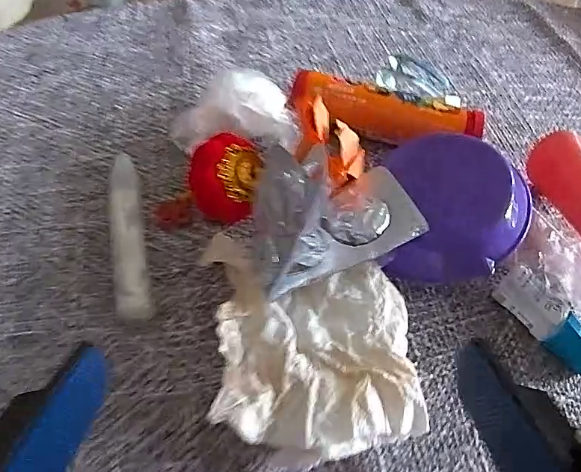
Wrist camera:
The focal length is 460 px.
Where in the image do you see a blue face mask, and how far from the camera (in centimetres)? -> Can't see any blue face mask
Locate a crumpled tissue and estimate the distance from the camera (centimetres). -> (322, 373), 14.5 cm
